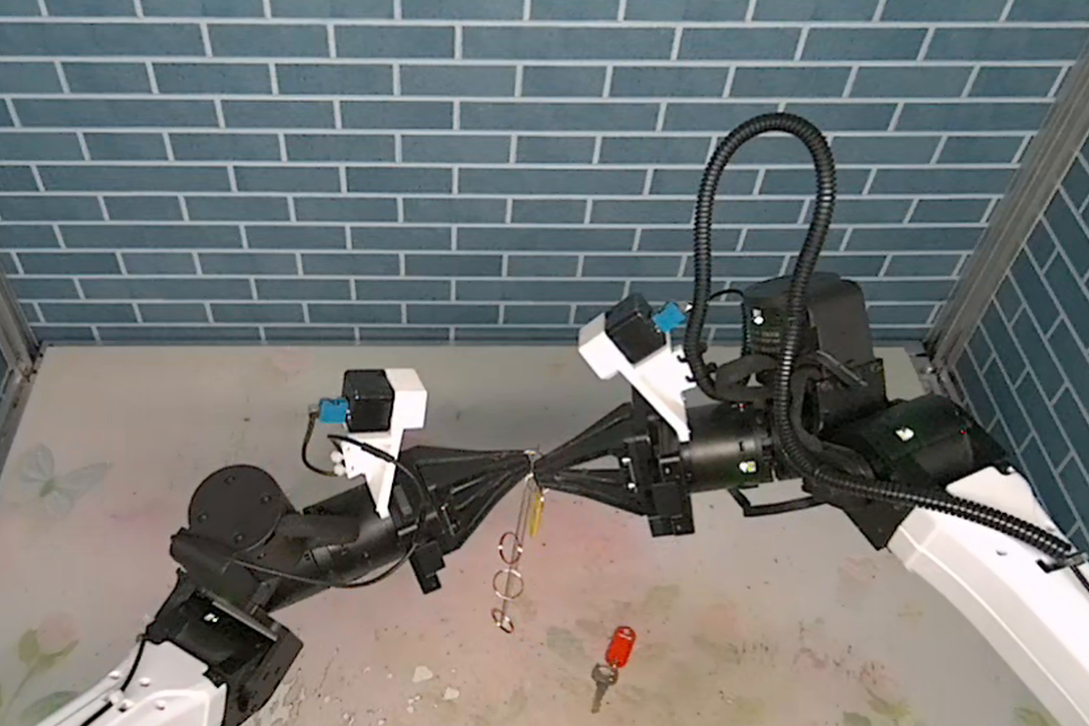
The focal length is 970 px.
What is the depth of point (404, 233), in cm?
113.9
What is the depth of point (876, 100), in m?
1.010
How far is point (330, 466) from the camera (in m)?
0.613
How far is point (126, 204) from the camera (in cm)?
110.7
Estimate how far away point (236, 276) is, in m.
1.189
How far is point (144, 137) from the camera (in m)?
1.038
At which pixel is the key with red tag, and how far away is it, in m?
(618, 651), 0.969 m
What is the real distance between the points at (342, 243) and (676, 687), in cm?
62.2
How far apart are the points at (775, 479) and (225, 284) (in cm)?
78.1
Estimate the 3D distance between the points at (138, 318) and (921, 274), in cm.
98.3
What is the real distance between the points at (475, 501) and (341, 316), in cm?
62.5
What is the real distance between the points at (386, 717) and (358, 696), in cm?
3.6
